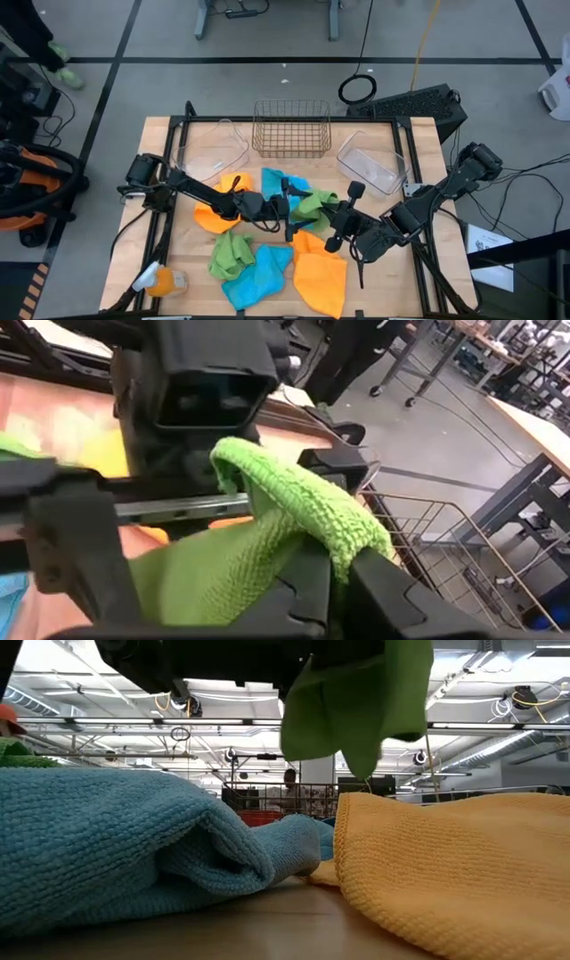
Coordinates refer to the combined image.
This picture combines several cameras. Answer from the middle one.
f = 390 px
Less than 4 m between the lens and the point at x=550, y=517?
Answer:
yes
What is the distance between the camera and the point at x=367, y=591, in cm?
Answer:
7
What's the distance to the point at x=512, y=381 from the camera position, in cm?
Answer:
478
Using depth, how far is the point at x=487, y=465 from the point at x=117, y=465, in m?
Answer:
3.94
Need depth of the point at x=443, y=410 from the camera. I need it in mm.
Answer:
4399
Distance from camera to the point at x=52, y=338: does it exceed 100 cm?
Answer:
no
